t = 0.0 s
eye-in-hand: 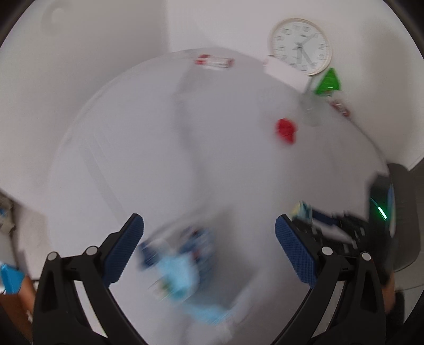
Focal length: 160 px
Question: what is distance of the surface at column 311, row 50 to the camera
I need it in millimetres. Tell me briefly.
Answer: Roughly 391 millimeters from the viewpoint.

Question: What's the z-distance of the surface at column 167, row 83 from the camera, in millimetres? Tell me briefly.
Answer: 496 millimeters or so.

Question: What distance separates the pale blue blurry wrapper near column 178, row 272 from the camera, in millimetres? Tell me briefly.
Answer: Around 198 millimeters.

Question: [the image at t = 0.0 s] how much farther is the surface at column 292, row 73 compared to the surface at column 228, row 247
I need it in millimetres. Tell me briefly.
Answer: 224 millimeters behind.

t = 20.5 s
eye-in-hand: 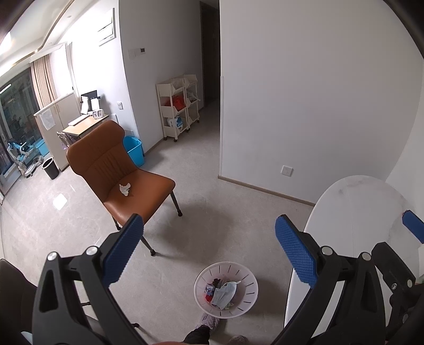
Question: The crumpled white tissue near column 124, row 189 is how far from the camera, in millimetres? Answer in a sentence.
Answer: That's 1019 millimeters.

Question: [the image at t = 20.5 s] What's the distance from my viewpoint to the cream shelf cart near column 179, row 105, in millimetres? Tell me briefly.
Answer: About 2109 millimeters from the camera.

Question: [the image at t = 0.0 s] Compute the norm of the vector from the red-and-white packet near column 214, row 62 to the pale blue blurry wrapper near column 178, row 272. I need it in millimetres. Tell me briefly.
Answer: approx 701 millimeters

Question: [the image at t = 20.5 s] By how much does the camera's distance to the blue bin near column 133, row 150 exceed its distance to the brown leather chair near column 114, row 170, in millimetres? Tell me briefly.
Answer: 661 millimeters, approximately.

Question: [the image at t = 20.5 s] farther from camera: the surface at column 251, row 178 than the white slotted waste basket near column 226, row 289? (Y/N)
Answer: Y

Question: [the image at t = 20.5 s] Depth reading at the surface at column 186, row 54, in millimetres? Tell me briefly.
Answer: 2129 millimeters.

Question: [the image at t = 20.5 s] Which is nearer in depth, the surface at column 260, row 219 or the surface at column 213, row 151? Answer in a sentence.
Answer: The surface at column 260, row 219 is closest.

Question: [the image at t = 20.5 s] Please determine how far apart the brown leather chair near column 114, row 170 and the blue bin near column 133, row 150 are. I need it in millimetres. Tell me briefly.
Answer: Around 725 millimeters.

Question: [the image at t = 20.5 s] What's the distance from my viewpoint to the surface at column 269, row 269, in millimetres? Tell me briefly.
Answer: Around 1030 millimeters.

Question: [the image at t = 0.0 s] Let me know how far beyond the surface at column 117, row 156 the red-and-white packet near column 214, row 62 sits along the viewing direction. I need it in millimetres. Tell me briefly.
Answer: 214 millimeters farther.

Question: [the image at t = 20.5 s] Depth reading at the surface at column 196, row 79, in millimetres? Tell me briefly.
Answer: Maybe 2240 millimeters.

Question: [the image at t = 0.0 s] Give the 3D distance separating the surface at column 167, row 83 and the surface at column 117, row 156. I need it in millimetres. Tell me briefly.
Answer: ~317 millimeters

